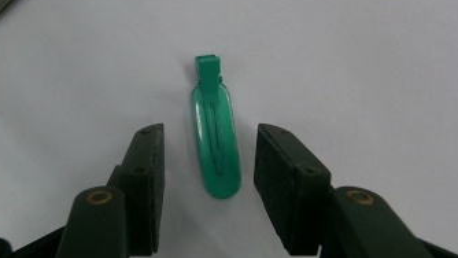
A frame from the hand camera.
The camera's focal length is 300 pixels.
What gripper opening do I need for the small green hair clip located at x=213, y=133?
Answer: 0.015 m
What's the camera's distance to the small green hair clip located at x=213, y=133?
Answer: 0.111 m
